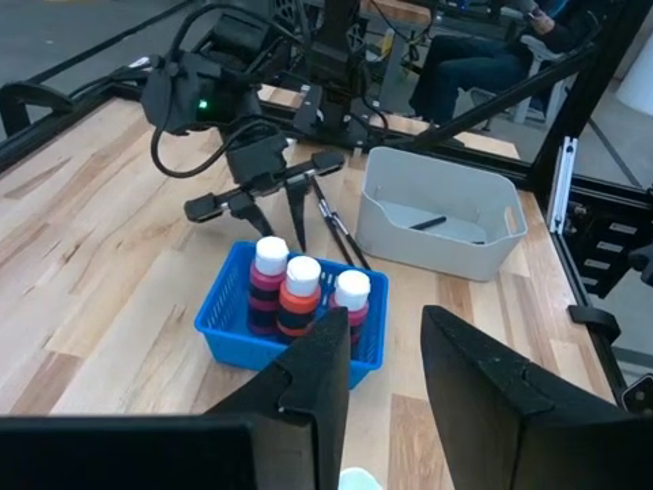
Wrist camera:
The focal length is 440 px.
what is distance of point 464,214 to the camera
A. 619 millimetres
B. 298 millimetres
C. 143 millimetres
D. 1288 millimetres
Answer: A
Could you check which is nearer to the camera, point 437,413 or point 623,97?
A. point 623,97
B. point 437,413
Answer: B
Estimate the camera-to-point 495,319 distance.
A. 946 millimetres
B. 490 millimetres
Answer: B
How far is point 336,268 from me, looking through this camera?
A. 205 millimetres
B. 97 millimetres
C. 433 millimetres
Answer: C
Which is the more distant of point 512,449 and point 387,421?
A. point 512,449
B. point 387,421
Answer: B
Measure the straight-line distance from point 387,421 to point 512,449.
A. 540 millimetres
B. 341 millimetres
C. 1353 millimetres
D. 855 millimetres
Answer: B
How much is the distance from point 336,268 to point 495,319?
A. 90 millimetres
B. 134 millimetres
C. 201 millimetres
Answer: C
